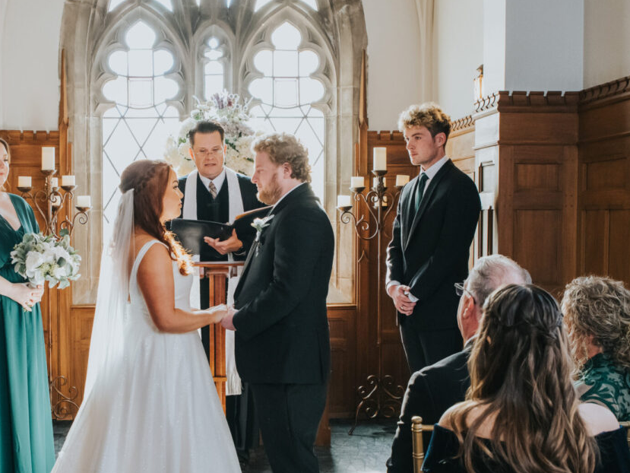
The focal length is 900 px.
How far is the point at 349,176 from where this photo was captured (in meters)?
6.57

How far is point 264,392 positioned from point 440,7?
3865mm

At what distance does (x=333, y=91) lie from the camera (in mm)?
6721

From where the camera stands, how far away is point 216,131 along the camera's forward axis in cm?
499

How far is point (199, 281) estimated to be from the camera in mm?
5058

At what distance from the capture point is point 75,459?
3.16 m

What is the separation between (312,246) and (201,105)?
9.80 ft

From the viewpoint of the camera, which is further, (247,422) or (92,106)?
(92,106)

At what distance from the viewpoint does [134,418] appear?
3.17m

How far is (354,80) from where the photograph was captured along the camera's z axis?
260 inches

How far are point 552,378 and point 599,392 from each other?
0.52 meters

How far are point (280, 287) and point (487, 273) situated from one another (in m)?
1.00

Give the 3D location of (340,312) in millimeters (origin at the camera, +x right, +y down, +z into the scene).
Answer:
(178, 537, 6400)

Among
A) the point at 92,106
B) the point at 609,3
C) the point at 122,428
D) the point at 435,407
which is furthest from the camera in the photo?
the point at 92,106

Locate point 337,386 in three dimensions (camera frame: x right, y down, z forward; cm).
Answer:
(16, 106, 635)

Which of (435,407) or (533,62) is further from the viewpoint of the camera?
(533,62)

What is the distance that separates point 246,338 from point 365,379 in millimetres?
3154

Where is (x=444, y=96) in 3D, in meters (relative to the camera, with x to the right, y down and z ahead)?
(0.86, -0.94, 6.26)

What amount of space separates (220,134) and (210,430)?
2.22 meters

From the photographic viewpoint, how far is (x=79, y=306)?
621cm

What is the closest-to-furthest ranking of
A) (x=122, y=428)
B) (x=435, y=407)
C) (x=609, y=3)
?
(x=435, y=407) → (x=122, y=428) → (x=609, y=3)

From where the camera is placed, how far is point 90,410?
10.5 ft

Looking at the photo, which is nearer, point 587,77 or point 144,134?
point 587,77
